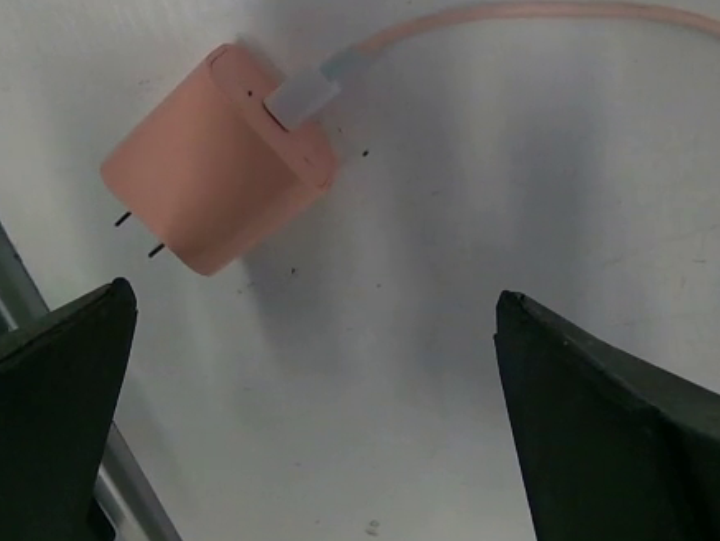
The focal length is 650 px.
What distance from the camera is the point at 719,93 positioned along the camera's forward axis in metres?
0.153

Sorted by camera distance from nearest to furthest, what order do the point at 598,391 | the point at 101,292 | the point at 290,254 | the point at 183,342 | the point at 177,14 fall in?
the point at 598,391, the point at 101,292, the point at 177,14, the point at 290,254, the point at 183,342

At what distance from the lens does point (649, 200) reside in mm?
169

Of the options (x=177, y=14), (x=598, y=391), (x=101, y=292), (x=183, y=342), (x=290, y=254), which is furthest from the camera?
(x=183, y=342)

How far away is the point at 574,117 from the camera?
160 mm

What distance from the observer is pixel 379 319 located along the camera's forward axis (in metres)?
0.200

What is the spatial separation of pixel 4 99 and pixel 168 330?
0.087m

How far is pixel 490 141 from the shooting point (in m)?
0.166

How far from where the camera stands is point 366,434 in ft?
0.747

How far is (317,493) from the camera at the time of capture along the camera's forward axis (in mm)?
248

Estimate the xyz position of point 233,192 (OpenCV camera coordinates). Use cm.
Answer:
(-3.0, -1.9, 15.2)

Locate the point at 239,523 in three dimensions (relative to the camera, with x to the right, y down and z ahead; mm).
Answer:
(-48, 101, 263)

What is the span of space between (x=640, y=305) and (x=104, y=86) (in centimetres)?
16.2

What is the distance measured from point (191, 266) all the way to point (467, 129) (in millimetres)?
79

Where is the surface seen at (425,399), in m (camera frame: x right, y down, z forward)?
(0.022, 0.042, 0.216)

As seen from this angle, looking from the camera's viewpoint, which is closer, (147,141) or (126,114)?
(147,141)

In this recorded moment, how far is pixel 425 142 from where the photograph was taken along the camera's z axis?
6.61 inches

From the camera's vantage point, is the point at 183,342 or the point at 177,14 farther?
the point at 183,342

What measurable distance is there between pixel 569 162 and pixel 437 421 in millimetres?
99

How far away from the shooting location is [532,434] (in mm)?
122

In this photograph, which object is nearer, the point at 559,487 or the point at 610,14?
the point at 559,487

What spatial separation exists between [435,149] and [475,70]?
0.023 m
